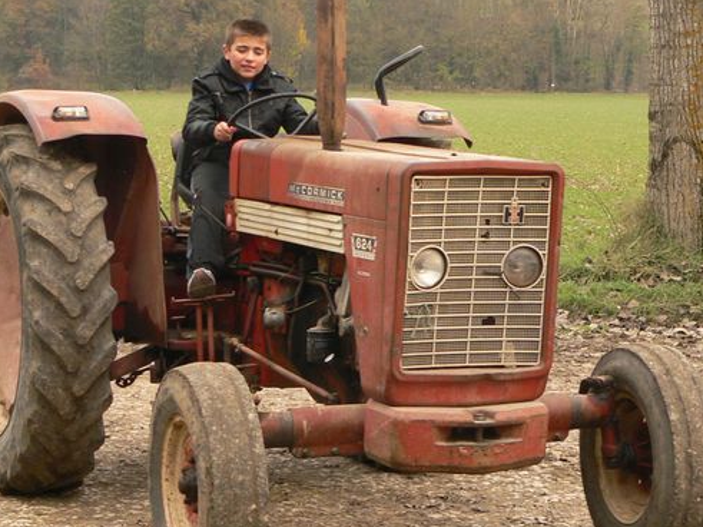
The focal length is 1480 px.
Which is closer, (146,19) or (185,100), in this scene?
(185,100)

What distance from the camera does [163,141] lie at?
34.1 meters

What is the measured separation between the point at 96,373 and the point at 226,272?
0.76 m

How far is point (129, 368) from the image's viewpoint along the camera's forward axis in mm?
6095

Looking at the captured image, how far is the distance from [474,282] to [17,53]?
73.3m

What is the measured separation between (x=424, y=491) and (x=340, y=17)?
2089mm

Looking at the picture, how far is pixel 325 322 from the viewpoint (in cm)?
516

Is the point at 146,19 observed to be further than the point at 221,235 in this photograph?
Yes

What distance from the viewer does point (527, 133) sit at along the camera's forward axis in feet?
138

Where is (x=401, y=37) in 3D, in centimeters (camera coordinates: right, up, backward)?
(219, 984, -6468)

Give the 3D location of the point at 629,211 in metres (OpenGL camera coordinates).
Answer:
(2.12, 0.40, -11.42)

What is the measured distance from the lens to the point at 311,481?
244 inches

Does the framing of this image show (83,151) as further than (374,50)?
No

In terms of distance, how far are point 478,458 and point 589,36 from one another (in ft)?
249

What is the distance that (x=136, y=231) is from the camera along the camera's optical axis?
19.7ft

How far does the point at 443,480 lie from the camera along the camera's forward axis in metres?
6.24

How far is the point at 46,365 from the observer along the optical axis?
5.33 m

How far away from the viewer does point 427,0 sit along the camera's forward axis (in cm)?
6652

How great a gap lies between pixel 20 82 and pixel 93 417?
238 ft

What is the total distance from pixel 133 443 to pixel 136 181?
4.89 feet

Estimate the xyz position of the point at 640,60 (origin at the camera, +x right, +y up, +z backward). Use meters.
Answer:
(15.47, 10.86, -79.98)

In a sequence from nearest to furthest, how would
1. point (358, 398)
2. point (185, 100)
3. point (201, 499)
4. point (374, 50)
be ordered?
point (201, 499) < point (358, 398) < point (185, 100) < point (374, 50)

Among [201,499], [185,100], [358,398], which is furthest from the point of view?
[185,100]
